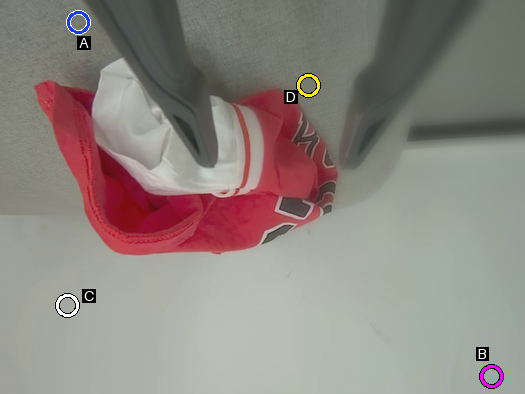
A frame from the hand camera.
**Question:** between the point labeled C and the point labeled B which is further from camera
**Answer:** point labeled C

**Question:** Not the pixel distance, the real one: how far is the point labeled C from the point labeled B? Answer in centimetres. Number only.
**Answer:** 79.4

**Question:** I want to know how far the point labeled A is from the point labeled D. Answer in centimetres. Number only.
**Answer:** 14.7

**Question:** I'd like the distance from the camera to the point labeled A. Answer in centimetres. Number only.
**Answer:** 17.8

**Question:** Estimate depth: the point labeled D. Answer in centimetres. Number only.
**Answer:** 21.1

